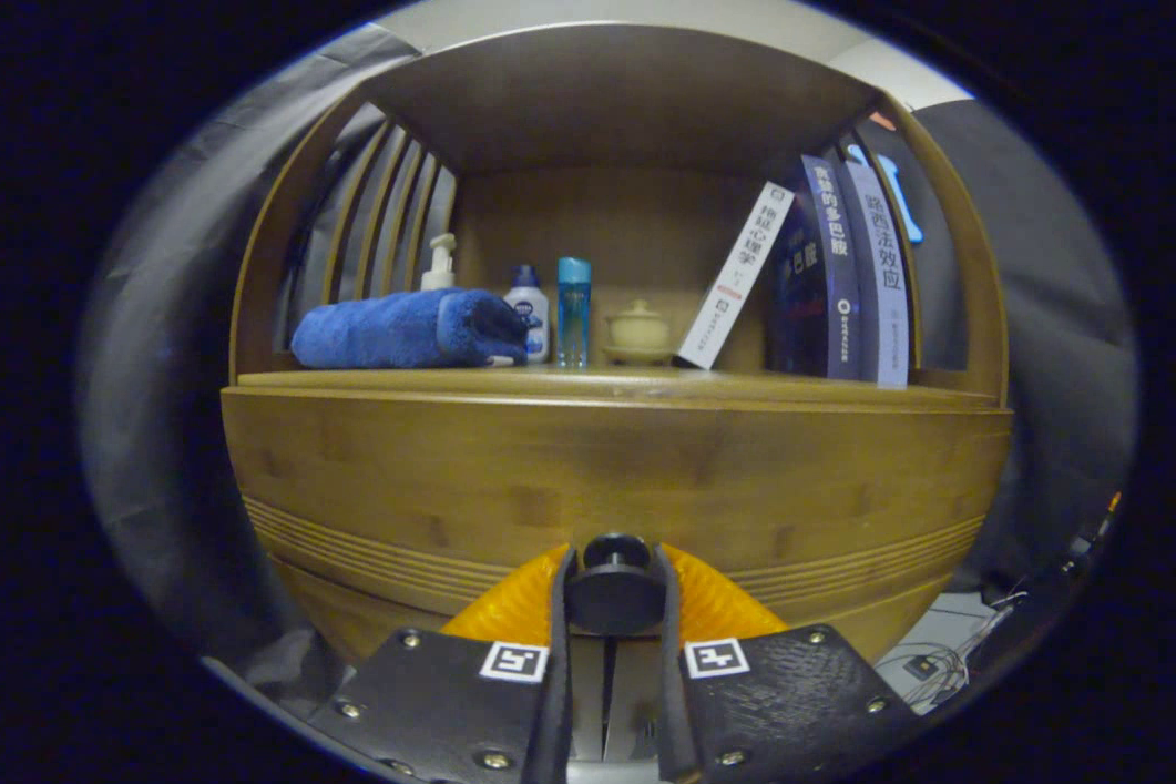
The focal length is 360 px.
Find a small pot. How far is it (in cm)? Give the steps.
Position in the image: (640, 325)
Endpoints: (609, 324), (667, 324)
Size in the image = 667 - 609 = 58 px
True size ≈ 6.7 cm
Depth = focal length · true size / size in the image = 360 · 6.7 / 58 = 41.6 cm
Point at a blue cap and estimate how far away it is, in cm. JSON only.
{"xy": [571, 267], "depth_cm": 38.8}
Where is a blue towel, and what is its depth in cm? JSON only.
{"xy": [448, 325], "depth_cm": 19.8}
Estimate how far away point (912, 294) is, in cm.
23.3
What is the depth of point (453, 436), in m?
0.133
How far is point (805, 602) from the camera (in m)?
0.146
